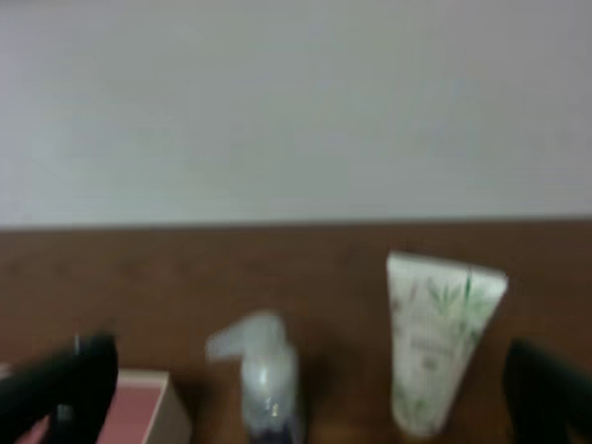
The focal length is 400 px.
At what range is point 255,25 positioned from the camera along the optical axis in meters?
0.480

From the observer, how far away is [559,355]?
1.397 feet

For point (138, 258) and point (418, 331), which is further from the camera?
point (138, 258)

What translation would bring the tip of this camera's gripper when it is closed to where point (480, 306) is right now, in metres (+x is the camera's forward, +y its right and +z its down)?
(0.162, 0.118, 0.021)

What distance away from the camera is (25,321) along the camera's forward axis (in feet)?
1.779

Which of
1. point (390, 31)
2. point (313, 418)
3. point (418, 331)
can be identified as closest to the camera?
point (418, 331)

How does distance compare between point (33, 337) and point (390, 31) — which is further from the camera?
point (33, 337)

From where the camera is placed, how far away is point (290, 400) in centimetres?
31.4

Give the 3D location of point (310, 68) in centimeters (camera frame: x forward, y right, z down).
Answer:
(50.4, 1.8, -19.4)

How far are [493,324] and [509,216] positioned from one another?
0.715 ft

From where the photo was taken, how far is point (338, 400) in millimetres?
414

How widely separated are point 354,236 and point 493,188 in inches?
8.53

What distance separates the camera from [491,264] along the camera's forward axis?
1.771 ft

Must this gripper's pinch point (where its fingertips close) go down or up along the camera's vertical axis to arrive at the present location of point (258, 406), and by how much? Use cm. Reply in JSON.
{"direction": "down", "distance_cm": 10.5}

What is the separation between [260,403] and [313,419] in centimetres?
12.6

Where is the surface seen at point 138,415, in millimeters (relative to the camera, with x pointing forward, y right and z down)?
(401, -157, 193)

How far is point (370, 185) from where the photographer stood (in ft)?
1.974

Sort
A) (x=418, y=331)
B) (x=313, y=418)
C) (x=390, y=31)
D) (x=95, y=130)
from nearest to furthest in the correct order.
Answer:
(x=418, y=331), (x=313, y=418), (x=390, y=31), (x=95, y=130)

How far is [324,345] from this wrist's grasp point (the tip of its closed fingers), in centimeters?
39.0

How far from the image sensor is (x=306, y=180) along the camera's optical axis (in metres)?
0.609

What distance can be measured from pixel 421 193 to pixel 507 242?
0.141 meters

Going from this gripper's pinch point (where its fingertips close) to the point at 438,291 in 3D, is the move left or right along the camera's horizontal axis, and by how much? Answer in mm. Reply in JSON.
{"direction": "right", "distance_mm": 93}

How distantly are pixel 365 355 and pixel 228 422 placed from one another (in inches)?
6.40

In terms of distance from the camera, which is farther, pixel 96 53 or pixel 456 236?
pixel 456 236

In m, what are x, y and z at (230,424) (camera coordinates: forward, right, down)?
(0.406, -0.067, 0.206)

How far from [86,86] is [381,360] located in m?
0.523

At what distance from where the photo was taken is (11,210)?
709 mm
